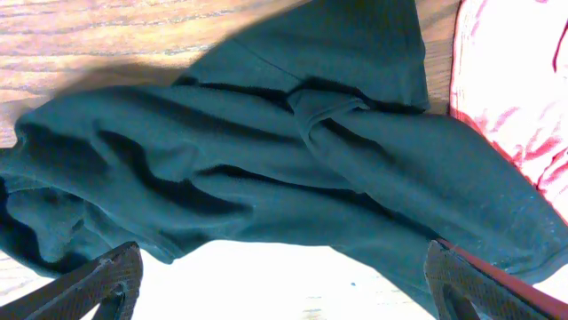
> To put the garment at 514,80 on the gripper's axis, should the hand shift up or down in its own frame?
up
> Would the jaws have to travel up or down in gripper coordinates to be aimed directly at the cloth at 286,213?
down
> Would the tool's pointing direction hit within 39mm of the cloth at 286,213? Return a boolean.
false
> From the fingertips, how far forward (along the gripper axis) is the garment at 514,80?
202mm
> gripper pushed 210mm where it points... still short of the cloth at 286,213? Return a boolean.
false
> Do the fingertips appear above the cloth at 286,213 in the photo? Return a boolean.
false
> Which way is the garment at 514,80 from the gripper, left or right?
right
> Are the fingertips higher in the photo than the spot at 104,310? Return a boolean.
true
